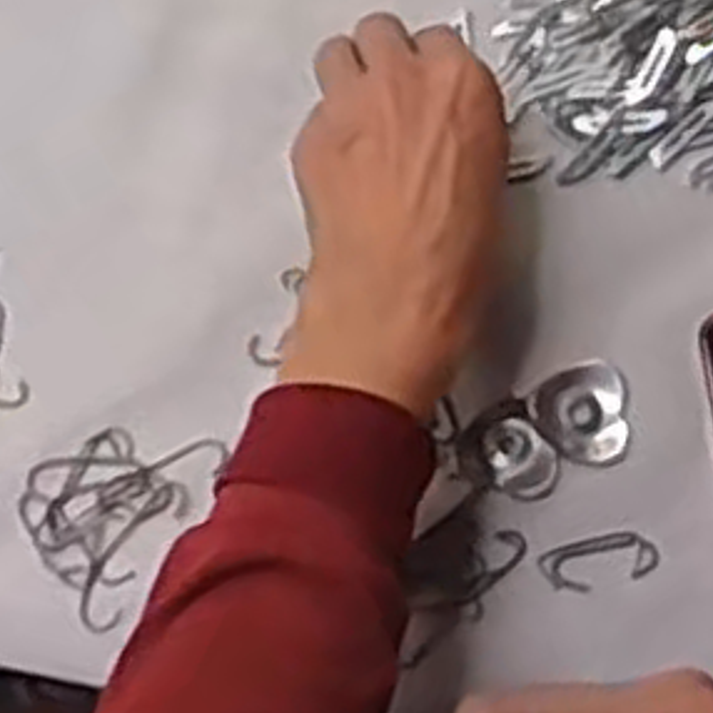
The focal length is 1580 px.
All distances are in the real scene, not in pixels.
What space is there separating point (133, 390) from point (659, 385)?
0.597ft

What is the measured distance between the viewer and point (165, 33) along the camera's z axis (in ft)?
1.941

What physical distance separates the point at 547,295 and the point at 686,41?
107mm

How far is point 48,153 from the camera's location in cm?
57.8

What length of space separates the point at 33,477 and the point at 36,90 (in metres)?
0.143

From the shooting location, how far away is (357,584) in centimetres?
42.1

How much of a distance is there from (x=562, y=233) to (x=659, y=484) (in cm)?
9.8

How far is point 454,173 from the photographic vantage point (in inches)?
19.14

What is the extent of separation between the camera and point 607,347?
543 mm

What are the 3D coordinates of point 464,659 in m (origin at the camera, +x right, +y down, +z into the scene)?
(0.036, 0.099, 0.514)

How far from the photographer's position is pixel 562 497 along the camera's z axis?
0.531 meters

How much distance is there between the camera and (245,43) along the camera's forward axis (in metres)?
0.587

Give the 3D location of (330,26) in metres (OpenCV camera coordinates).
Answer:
(-0.009, -0.123, 0.588)

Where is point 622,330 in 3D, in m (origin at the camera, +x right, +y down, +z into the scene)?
(0.093, -0.009, 0.544)

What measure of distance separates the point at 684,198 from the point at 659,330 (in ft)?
0.171

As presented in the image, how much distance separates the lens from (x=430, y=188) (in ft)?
1.583

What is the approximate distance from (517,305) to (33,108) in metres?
0.191

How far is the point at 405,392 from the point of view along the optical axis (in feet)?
1.492
